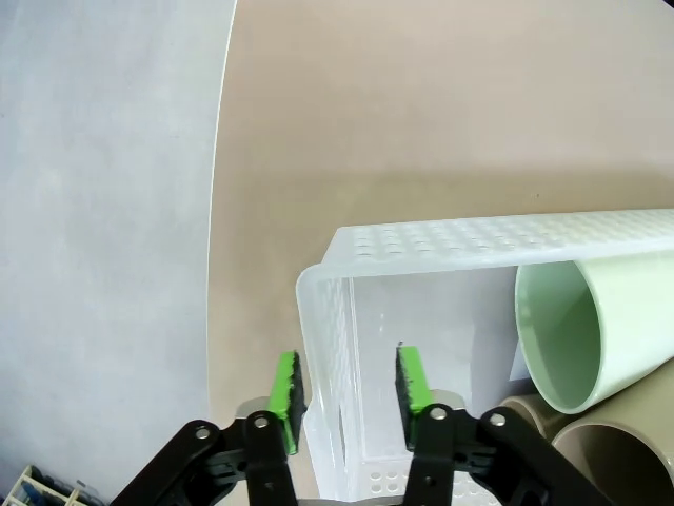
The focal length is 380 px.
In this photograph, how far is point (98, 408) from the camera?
1465 millimetres

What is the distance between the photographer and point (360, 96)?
171mm

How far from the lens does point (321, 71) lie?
0.549ft

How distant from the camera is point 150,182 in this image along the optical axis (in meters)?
1.061

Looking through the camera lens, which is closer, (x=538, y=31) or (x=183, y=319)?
(x=538, y=31)

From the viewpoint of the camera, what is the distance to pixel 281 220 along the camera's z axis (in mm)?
198

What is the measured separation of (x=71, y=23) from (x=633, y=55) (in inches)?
55.86

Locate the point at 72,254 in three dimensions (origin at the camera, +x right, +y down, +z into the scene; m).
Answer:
(-0.967, -0.015, 1.165)

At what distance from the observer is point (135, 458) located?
158.9cm

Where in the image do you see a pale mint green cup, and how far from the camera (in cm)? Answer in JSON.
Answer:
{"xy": [590, 328], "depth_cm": 17.8}

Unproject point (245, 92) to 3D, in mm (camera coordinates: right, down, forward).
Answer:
(-44, -82, 172)

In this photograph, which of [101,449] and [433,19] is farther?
[101,449]

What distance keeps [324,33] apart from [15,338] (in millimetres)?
2031

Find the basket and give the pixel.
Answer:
(442,248)

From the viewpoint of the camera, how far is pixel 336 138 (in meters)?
0.180

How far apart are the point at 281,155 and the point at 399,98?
0.064 meters

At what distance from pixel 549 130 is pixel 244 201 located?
0.165 m

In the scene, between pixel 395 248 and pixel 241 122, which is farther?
pixel 241 122

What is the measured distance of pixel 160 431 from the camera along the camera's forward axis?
148.1 centimetres
